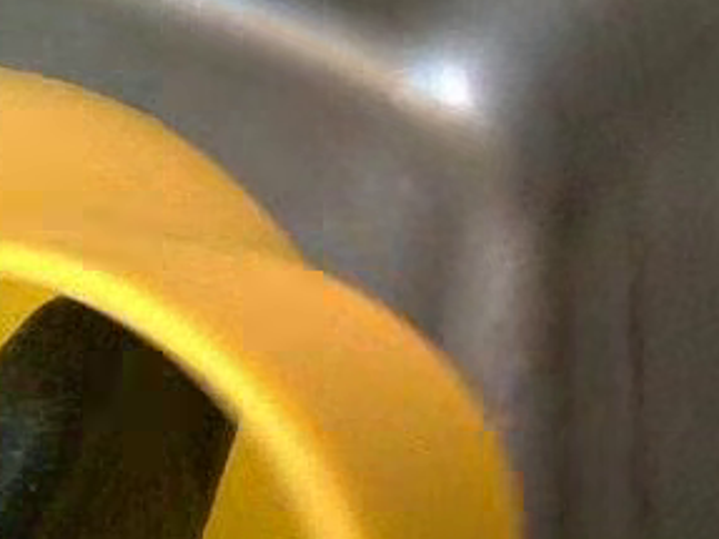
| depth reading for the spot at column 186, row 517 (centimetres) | 8.3 |
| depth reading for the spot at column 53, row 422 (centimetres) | 6.8 |
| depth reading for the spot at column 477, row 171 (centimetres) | 33.8 |
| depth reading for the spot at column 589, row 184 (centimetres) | 29.3 |
